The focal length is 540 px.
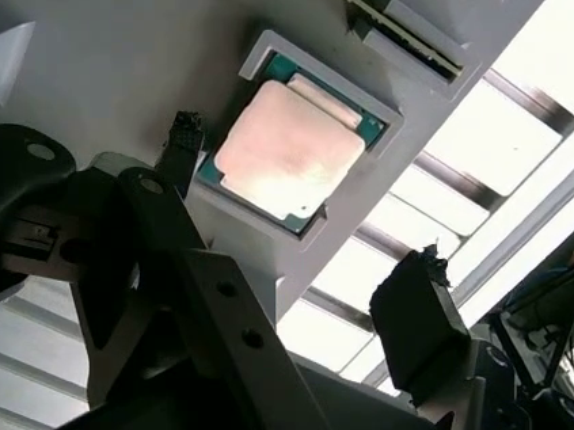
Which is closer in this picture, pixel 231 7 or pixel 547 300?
pixel 231 7

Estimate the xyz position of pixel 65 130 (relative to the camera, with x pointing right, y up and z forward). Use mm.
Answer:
(-83, 32, 201)

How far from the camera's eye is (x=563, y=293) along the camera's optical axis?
123.0 centimetres

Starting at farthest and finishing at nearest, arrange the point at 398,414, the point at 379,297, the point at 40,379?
1. the point at 40,379
2. the point at 379,297
3. the point at 398,414

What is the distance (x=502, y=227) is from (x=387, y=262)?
0.051 meters

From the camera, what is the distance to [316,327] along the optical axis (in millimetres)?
259

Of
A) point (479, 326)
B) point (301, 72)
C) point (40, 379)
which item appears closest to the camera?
point (301, 72)

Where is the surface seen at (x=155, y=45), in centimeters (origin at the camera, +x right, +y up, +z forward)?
(-4.6, 5.8, 18.7)

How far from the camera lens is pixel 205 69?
192mm

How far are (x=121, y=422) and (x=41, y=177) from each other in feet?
0.163

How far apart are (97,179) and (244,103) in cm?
9.8

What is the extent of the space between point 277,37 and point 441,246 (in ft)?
0.390

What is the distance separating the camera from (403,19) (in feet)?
0.533

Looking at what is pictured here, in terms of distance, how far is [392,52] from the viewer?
0.548 ft

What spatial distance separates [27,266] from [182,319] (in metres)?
0.034

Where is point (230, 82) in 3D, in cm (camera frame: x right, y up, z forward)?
(-2.0, 4.7, 19.4)

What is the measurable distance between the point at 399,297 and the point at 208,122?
99mm

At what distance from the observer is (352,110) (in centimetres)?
18.8

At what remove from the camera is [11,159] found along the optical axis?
9.4 centimetres

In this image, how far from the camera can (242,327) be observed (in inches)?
3.09

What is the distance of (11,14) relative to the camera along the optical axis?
0.181 meters

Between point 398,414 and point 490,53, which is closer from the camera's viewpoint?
point 398,414

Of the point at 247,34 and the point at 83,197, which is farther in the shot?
the point at 247,34
